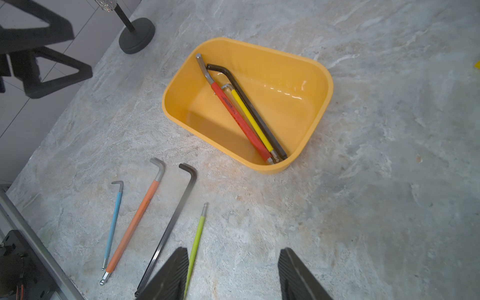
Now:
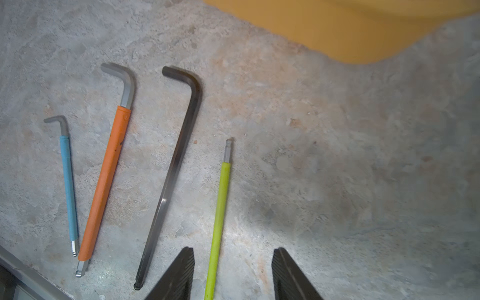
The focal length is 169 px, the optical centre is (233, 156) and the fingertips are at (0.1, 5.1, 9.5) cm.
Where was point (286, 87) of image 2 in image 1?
[236, 180]
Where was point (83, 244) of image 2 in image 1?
[111, 260]
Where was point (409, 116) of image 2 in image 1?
[291, 200]
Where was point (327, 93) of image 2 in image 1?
[255, 185]
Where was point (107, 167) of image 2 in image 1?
[139, 211]
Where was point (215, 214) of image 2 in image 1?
[192, 246]
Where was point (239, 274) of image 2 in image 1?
[200, 290]
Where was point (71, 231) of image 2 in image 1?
[106, 251]
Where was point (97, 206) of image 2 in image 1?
[127, 235]
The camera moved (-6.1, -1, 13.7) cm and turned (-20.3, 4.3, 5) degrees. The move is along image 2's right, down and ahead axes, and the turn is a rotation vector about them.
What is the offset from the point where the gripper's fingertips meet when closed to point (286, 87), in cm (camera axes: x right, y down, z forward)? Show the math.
Same point in image 1: (236, 180)
Lens distortion: small
Without the rotation = (236, 180) rotated by (20.3, -4.3, -5) degrees = (223, 120)
Parallax in x = 223 - 286 = -63 px
Pixels from centre = 223 - 233 = -10 px
Depth = (focal length × move right - pixels from centre × move ahead) / parallax = (169 × (-6.1) - (-10) × 13.7) / (-63) = (-1030.9 - (-137)) / (-63) = -893.9 / (-63) = 14.2 cm
Right of the camera ≈ 4.4 cm
Down from the camera ≈ -5.4 cm
Offset = (right, down, depth) - fingertips = (4.4, -5.4, 14.2) - (0.1, 5.1, 9.5) = (4.3, -10.5, 4.7) cm
If I closed now, would that point be between the fingertips? no
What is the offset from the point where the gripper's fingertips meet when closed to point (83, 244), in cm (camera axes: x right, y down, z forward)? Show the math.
Same point in image 1: (111, 260)
Lens distortion: small, but non-square pixels can throw off triangulation
Depth by eye ≈ 18.0 cm
Right of the camera ≈ -16.2 cm
Down from the camera ≈ 8.7 cm
Offset = (right, down, depth) - fingertips = (-16.2, 8.7, 18.0) - (0.1, 5.1, 9.5) = (-16.3, 3.6, 8.5) cm
If I closed now, would that point be between the fingertips? no
